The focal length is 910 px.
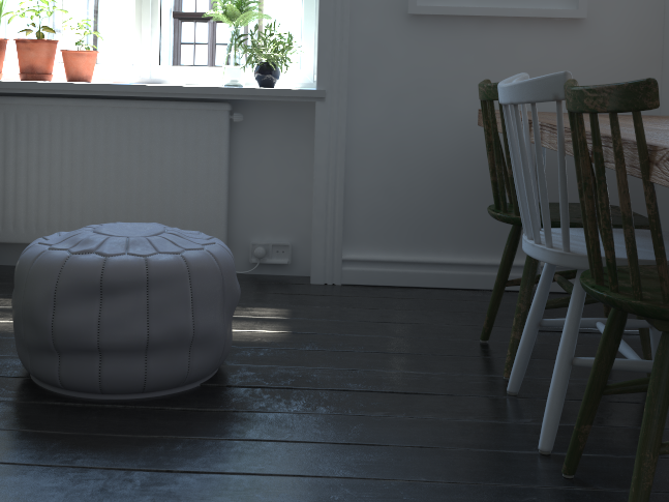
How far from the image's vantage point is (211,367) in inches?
96.2

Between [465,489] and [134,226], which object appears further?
[134,226]

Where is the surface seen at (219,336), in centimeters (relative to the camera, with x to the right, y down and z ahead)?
(-30, 22, 242)

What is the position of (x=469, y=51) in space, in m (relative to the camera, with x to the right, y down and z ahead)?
(0.53, -0.78, 3.52)

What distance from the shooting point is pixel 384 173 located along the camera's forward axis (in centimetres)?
361

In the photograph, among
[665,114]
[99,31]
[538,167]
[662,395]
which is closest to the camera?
[662,395]

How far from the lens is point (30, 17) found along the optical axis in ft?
12.2

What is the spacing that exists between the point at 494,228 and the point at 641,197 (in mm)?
584

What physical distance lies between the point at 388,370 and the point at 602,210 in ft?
3.67

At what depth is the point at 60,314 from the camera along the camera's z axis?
7.42 ft

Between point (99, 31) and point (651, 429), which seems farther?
point (99, 31)

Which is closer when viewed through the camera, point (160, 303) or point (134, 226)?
point (160, 303)

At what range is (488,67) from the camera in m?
3.53

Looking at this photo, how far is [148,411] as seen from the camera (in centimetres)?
227

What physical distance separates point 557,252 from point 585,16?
1709mm

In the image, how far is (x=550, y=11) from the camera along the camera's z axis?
3.45 m

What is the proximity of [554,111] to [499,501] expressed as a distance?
2.04 meters

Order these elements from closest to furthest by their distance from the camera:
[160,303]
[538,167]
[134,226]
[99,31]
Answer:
[538,167] → [160,303] → [134,226] → [99,31]

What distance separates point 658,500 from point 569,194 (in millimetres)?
1871

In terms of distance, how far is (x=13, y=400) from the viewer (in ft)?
7.55

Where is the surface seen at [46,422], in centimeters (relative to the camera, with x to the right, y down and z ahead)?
(-67, 39, 218)

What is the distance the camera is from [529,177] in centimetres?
213

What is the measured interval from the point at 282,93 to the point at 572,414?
5.66ft
